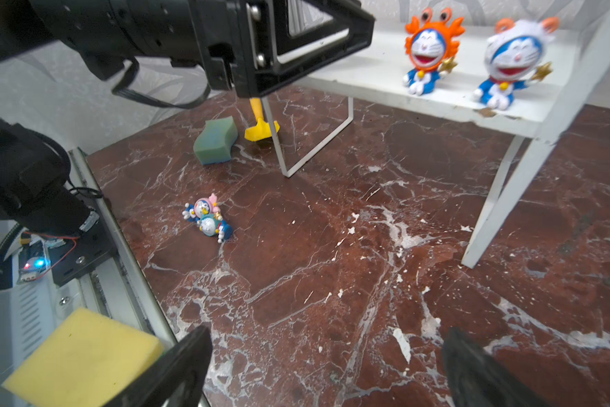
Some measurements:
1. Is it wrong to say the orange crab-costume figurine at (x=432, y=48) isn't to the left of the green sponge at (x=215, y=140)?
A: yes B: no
B
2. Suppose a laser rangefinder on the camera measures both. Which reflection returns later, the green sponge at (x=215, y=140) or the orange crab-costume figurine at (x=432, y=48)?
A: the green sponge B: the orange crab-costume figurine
A
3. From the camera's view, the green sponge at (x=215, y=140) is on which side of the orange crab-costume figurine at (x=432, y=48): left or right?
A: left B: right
A
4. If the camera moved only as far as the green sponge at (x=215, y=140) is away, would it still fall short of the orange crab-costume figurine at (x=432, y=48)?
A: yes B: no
B
